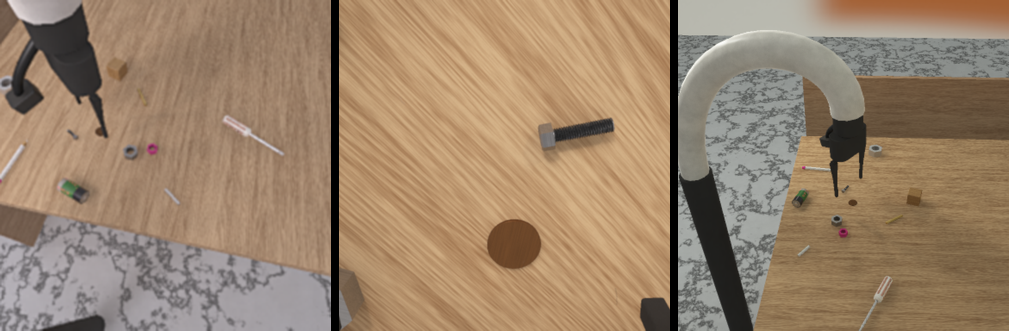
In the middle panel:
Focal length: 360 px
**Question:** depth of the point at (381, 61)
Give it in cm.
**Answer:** 13.9

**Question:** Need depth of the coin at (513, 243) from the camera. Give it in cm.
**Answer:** 15.7

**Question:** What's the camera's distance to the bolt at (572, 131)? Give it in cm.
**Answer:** 13.8

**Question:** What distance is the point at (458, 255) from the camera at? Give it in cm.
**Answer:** 16.2

